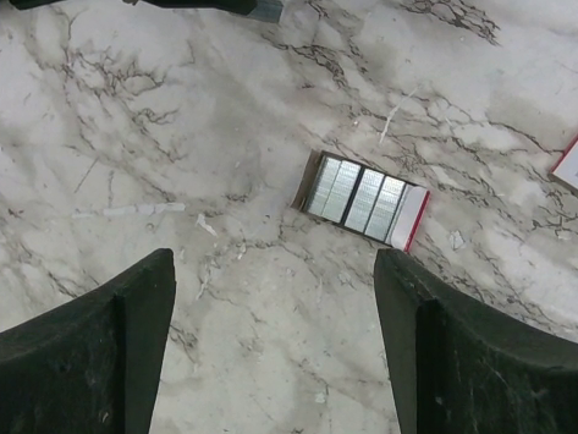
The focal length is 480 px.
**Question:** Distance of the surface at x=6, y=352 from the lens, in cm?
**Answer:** ~7.3 cm

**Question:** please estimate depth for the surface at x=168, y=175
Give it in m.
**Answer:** ~0.326 m

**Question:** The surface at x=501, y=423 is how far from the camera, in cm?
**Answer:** ~6.3 cm

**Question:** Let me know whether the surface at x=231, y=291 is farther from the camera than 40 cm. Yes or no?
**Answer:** No

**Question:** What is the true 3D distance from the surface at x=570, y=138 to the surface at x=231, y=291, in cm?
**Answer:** ~21.7 cm

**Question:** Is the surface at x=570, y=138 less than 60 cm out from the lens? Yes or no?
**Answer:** Yes

